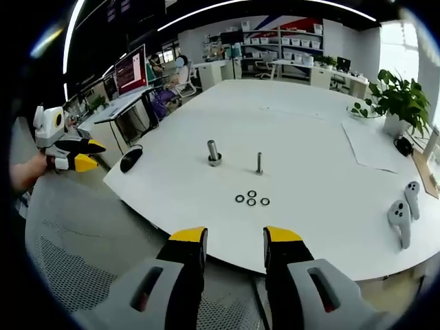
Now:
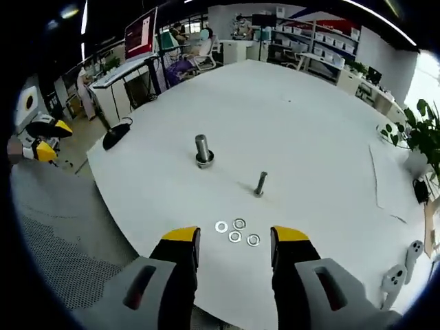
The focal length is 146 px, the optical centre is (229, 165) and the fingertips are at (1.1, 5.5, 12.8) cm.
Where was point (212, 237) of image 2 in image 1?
[234, 207]
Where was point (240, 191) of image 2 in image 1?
[247, 174]
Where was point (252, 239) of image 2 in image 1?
[264, 202]
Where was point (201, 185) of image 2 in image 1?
[217, 177]
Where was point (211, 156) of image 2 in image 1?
[219, 156]
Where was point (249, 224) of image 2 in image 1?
[259, 192]
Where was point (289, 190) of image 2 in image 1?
[281, 167]
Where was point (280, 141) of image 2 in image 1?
[268, 137]
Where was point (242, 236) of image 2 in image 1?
[256, 201]
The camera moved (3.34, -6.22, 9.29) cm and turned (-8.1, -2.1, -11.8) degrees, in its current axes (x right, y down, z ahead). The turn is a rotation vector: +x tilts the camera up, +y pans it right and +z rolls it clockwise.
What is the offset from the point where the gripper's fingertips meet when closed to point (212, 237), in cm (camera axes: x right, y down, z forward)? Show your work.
Match in image 1: (234, 207)
Lens distortion: too large to triangulate
Depth ≈ 19.7 cm
Right of the camera ≈ -2.5 cm
Down from the camera ≈ 10.8 cm
From the fingertips = (right, down, depth) − fingertips = (-2.5, 10.8, 19.7) − (1.1, 5.5, 12.8) = (-3.6, 5.3, 6.9) cm
Would the fingertips close on that exact spot? no
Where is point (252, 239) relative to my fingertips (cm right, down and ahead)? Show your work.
Match in image 1: (264, 202)
Lens distortion: too large to triangulate
Depth ≈ 19.4 cm
Right of the camera ≈ 3.4 cm
Down from the camera ≈ 11.1 cm
From the fingertips = (right, down, depth) − fingertips = (3.4, 11.1, 19.4) − (1.1, 5.5, 12.8) = (2.3, 5.6, 6.6) cm
Would the fingertips close on that exact spot? no
